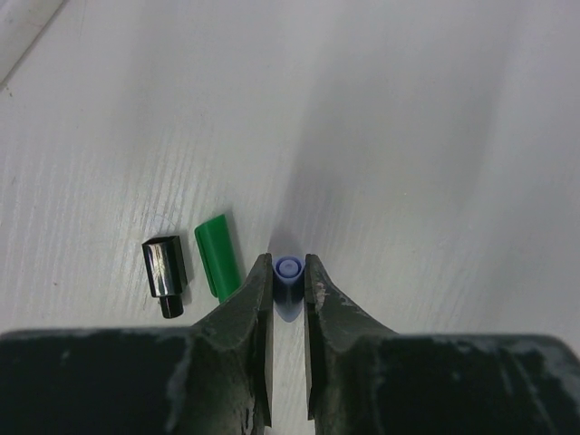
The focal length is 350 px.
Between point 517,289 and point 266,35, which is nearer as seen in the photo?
point 266,35

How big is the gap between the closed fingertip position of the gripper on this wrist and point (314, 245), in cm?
1.4

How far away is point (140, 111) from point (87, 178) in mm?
36

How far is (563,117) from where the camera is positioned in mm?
154

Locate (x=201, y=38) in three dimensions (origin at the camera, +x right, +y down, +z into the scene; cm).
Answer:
(-3.7, -7.1, 13.9)

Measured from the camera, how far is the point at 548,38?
149mm

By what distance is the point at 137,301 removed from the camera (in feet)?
0.51

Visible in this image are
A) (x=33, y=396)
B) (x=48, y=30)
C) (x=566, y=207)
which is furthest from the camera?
(x=566, y=207)

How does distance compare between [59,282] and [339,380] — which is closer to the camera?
[339,380]

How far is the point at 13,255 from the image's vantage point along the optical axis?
147mm

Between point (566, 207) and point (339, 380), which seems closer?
point (339, 380)

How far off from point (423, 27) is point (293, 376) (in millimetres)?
163

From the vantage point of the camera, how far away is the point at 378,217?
0.511ft

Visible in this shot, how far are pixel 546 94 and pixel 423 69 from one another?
5.7cm

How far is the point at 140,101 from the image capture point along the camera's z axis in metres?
0.14

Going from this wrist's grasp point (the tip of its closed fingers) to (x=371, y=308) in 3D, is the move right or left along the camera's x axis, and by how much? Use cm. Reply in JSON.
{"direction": "right", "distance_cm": 3.7}

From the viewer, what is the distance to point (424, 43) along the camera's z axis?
0.14 m

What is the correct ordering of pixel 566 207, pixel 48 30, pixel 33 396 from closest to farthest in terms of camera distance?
1. pixel 33 396
2. pixel 48 30
3. pixel 566 207

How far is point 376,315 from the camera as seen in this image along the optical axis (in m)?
0.16

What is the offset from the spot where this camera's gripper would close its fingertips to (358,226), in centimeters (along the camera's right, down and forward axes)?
(3.0, -1.5, 0.7)

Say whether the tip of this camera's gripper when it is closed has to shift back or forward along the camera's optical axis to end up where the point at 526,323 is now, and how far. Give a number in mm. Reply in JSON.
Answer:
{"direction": "forward", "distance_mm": 20}

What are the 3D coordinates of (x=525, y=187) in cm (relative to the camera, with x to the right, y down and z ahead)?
(10.4, -1.3, 15.8)

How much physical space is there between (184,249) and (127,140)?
0.05m

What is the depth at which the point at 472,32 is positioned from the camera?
0.15 meters

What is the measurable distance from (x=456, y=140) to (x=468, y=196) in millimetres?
25

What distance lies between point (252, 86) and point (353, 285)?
0.315 ft

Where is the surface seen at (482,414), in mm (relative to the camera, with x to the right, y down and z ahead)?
(16, 17, 30)
